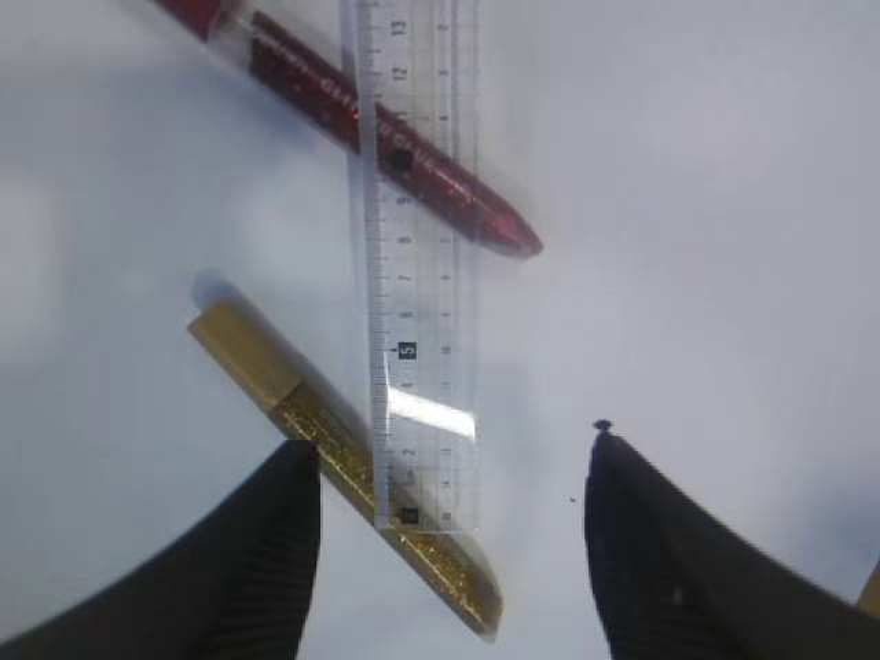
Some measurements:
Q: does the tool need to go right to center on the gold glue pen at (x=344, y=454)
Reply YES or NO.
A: NO
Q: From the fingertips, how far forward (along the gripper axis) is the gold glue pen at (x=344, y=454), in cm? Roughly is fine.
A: 6 cm forward.
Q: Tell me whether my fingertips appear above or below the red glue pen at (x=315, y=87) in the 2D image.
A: In the 2D image, the fingertips are below the red glue pen at (x=315, y=87).
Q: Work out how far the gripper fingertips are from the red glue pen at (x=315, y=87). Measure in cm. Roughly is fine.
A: 10 cm in a straight line.
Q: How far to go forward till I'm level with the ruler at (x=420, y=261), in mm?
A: I'd say 77 mm.
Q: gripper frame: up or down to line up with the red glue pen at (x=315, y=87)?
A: For pointing at the red glue pen at (x=315, y=87), the required vertical shift in the tool frame is up.
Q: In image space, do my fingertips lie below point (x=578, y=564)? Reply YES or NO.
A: NO.
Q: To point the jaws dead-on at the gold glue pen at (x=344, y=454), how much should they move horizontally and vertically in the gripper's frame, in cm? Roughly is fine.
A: It's 3 cm left and 4 cm down in the gripper's frame.
